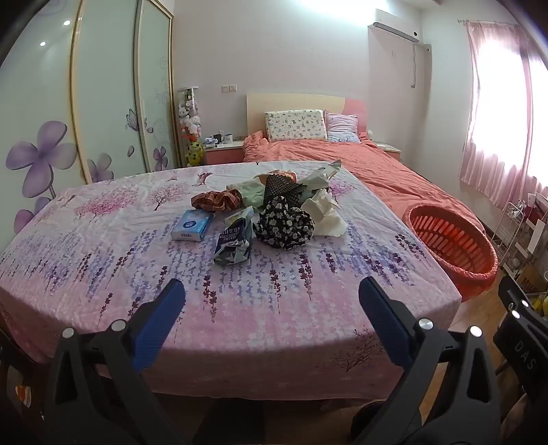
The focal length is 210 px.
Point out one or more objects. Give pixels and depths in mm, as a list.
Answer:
- orange basket (451,242): 432 mm
- flowered tablecloth (102,246): 291 mm
- blue tissue pack (191,225): 317 mm
- crumpled foil wrapper (234,241): 273 mm

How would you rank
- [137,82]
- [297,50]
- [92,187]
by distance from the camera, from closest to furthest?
1. [92,187]
2. [137,82]
3. [297,50]

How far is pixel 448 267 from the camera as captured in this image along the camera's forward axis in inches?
10.31

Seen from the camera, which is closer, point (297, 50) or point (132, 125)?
point (132, 125)

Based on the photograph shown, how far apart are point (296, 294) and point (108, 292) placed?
0.836 ft

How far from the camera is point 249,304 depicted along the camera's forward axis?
224mm

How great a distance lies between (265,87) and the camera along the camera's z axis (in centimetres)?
206.2

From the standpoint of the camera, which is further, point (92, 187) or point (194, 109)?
point (194, 109)

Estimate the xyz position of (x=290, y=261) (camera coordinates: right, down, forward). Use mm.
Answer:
(24, 51, 283)

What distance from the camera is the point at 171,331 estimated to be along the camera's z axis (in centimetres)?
18.5

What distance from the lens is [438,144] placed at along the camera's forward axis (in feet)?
6.953

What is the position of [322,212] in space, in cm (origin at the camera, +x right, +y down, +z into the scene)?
(7.9, -1.7, 32.7)

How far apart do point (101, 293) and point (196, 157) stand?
2.266 m

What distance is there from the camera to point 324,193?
13.66 inches

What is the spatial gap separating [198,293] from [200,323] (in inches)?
1.75

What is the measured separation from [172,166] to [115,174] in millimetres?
1100

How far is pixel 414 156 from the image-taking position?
2.675 metres

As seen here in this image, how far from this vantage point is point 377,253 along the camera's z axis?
0.289 meters
